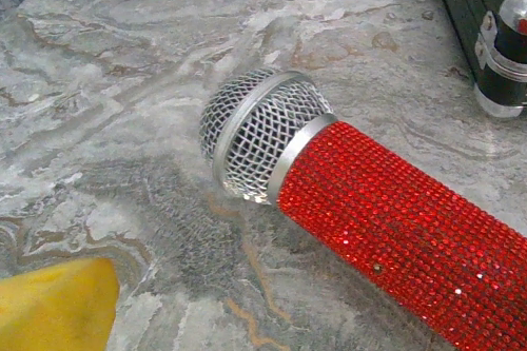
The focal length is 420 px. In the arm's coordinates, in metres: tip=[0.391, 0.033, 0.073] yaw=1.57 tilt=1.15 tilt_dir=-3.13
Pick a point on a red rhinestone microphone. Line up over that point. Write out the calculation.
Red rhinestone microphone: at (394, 230)
Where the gripper would land: (326, 340)
Offset right in the image ≈ 0.020 m
Offset up in the image ≈ 0.020 m
Image right, in the arm's axes = (cos(yaw), sin(yaw)) = (cos(1.57), sin(1.57)) = (0.001, 1.000)
Image up, in the arm's axes = (-sin(yaw), cos(yaw)) = (-1.000, 0.001)
Move = offset right × image right + offset up × image up = 0.020 × (0.001, 1.000) + 0.020 × (-1.000, 0.001) = (-0.020, 0.020) m
Goal = tip + move = (0.391, 0.033) + (-0.020, 0.020) = (0.371, 0.053) m
Length of the move = √((-0.020)² + 0.020²) = 0.028 m
Already lined up (within 0.02 m)? 0.028 ≥ 0.02, so no
